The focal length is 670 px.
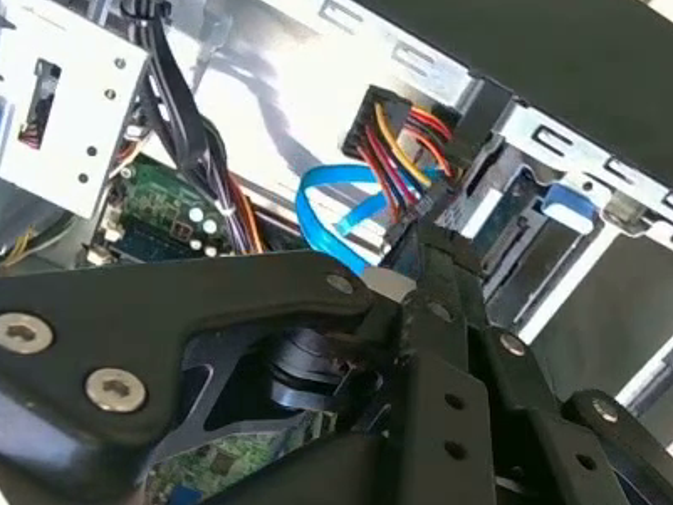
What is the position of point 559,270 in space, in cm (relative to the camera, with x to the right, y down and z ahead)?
(7.8, 0.6, 22.8)

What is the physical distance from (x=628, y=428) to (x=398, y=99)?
13.5cm

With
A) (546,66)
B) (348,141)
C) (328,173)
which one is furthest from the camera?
(328,173)

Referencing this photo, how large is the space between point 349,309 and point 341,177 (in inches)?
5.50

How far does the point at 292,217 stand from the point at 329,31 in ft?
0.544

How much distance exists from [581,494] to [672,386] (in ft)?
0.519

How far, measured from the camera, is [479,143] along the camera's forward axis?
19.5 cm

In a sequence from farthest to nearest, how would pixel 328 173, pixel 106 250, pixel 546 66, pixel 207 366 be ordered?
pixel 106 250
pixel 328 173
pixel 546 66
pixel 207 366

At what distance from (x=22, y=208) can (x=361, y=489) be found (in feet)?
0.747

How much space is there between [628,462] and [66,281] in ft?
0.301

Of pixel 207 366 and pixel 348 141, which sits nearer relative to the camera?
pixel 207 366

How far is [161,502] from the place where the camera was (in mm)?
479

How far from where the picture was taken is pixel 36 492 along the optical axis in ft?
0.234

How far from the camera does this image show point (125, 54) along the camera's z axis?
7.91 inches

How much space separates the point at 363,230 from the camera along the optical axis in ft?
1.210

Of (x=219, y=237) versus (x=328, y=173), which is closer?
(x=328, y=173)

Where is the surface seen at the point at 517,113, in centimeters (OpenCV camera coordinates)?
(5.2, -4.0, 19.0)

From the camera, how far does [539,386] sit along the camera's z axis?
4.68 inches

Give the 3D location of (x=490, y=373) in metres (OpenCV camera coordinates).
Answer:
(0.029, 0.022, 0.120)

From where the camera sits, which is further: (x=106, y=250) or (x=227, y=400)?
(x=106, y=250)

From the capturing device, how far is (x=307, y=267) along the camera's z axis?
117 mm

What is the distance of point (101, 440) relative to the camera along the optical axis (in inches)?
2.73

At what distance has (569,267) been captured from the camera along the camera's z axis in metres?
0.225
